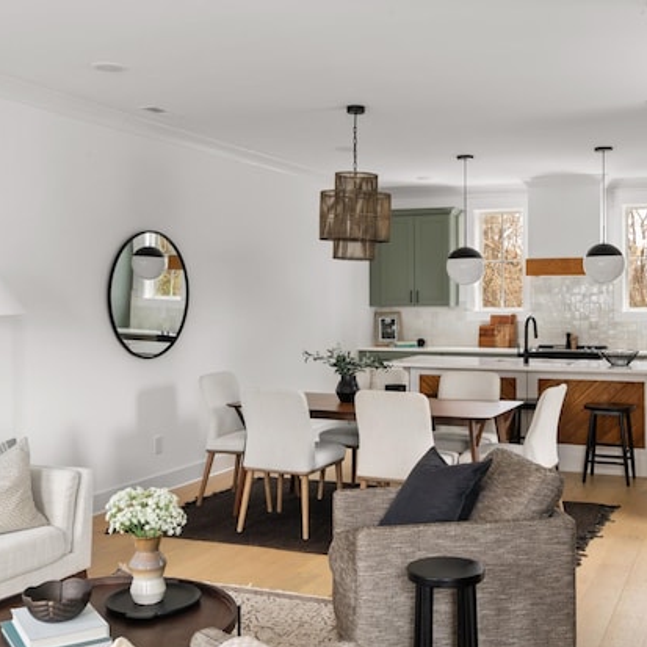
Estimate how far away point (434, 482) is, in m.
3.283
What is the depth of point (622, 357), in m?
7.348
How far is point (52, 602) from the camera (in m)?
2.713
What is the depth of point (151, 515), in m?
2.938
